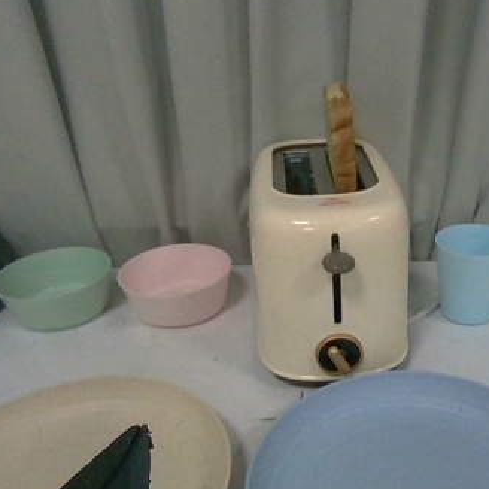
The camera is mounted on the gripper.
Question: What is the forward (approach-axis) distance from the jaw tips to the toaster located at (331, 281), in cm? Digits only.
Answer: 33.4

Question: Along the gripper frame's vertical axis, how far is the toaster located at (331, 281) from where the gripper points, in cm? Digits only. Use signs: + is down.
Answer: 15.3

